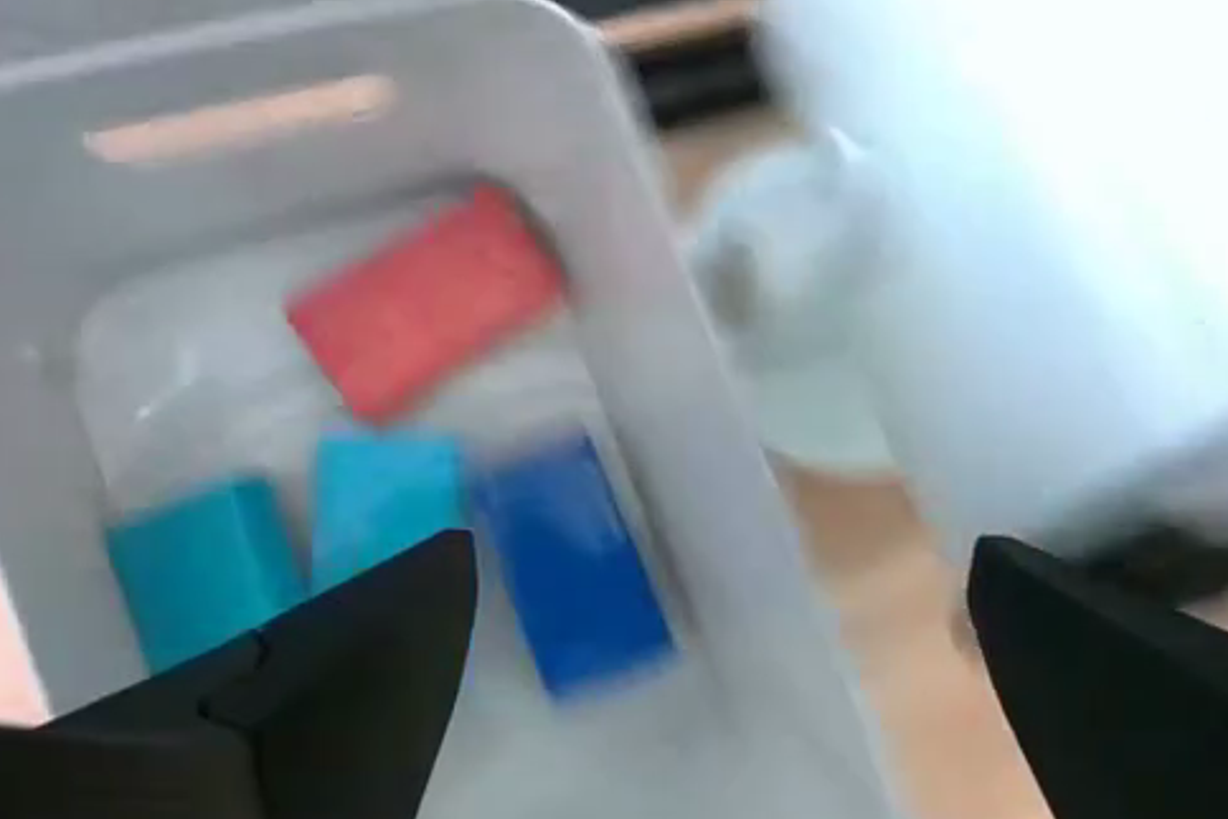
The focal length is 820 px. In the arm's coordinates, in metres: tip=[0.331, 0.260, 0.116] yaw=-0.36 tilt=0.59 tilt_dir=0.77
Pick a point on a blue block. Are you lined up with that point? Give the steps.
Blue block: at (569, 569)
Where the gripper would land: (572, 568)
Gap right in the picture: about -0.001 m
Gap up in the picture: about 0.000 m
Picture right, in the arm's axes = (cos(yaw), sin(yaw)) = (cos(-0.36), sin(-0.36)) = (0.936, -0.352)
Picture up, in the arm's axes = (-sin(yaw), cos(yaw)) = (0.352, 0.936)
Move = gap right * picture right + gap up * picture up = -0.001 * (0.936, -0.352) + 0.000 * (0.352, 0.936) = (-0.001, 0.000) m
Goal = tip + move = (0.331, 0.260) + (-0.001, 0.000) = (0.330, 0.260) m
Length of the move = sqrt((-0.001)^2 + 0.000^2) = 0.001 m
Lined up (within 0.02 m)? 0.001 < 0.02, so yes
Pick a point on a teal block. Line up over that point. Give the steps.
Teal block: at (206, 569)
Where the gripper would land: (572, 568)
Gap right in the picture: about -0.083 m
Gap up in the picture: about 0.000 m
Picture right, in the arm's axes = (cos(yaw), sin(yaw)) = (cos(-0.36), sin(-0.36)) = (0.936, -0.352)
Picture up, in the arm's axes = (-sin(yaw), cos(yaw)) = (0.352, 0.936)
Move = gap right * picture right + gap up * picture up = -0.083 * (0.936, -0.352) + 0.000 * (0.352, 0.936) = (-0.078, 0.029) m
Goal = tip + move = (0.331, 0.260) + (-0.078, 0.029) = (0.253, 0.289) m
Length of the move = sqrt((-0.078)^2 + 0.029^2) = 0.083 m
Lined up before moving (within 0.02 m)? 0.083 >= 0.02, so no
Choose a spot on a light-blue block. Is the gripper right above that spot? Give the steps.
Light-blue block: at (384, 498)
Where the gripper would land: (572, 568)
Gap right in the picture: about -0.047 m
Gap up in the picture: about 0.017 m
Picture right, in the arm's axes = (cos(yaw), sin(yaw)) = (cos(-0.36), sin(-0.36)) = (0.936, -0.352)
Picture up, in the arm's axes = (-sin(yaw), cos(yaw)) = (0.352, 0.936)
Move = gap right * picture right + gap up * picture up = -0.047 * (0.936, -0.352) + 0.017 * (0.352, 0.936) = (-0.038, 0.032) m
Goal = tip + move = (0.331, 0.260) + (-0.038, 0.032) = (0.293, 0.292) m
Length of the move = sqrt((-0.038)^2 + 0.032^2) = 0.050 m
Lined up (within 0.02 m)? 0.050 >= 0.02, so no
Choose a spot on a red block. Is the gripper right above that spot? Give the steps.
Red block: at (427, 303)
Where the gripper would land: (572, 568)
Gap right in the picture: about -0.039 m
Gap up in the picture: about 0.064 m
Picture right, in the arm's axes = (cos(yaw), sin(yaw)) = (cos(-0.36), sin(-0.36)) = (0.936, -0.352)
Picture up, in the arm's axes = (-sin(yaw), cos(yaw)) = (0.352, 0.936)
Move = gap right * picture right + gap up * picture up = -0.039 * (0.936, -0.352) + 0.064 * (0.352, 0.936) = (-0.014, 0.074) m
Goal = tip + move = (0.331, 0.260) + (-0.014, 0.074) = (0.317, 0.334) m
Length of the move = sqrt((-0.014)^2 + 0.074^2) = 0.075 m
Lined up (within 0.02 m)? 0.075 >= 0.02, so no
